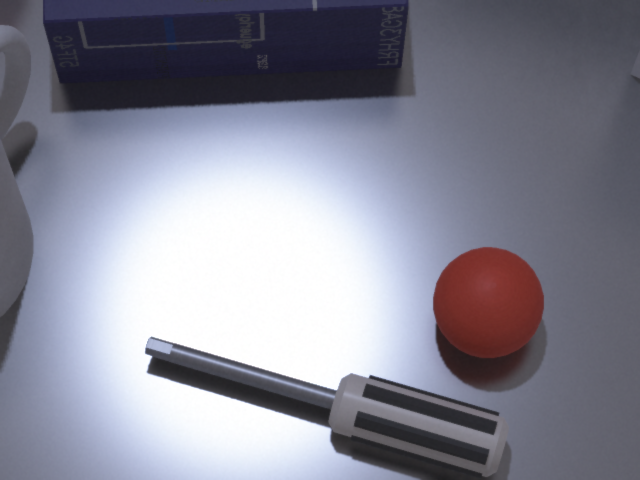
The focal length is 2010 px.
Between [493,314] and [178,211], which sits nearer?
[493,314]

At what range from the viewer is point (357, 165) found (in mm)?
818

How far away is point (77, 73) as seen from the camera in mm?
819

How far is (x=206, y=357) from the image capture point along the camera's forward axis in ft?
2.54

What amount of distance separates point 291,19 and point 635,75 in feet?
0.49

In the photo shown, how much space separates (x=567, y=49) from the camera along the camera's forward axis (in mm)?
836

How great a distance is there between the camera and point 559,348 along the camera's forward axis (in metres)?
0.79

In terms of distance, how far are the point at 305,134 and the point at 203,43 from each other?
58 mm

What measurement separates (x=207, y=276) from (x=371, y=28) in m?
0.12

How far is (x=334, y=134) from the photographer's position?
32.36 inches

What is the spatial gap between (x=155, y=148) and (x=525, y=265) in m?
0.16

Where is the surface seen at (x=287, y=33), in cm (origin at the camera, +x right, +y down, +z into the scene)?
(-1.3, -8.2, 79.4)

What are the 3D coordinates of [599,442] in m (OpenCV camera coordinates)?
(0.108, 0.079, 0.780)

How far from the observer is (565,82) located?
2.725 feet

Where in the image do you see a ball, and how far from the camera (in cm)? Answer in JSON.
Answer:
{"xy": [488, 302], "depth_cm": 75.5}

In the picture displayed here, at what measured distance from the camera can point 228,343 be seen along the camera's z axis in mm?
792
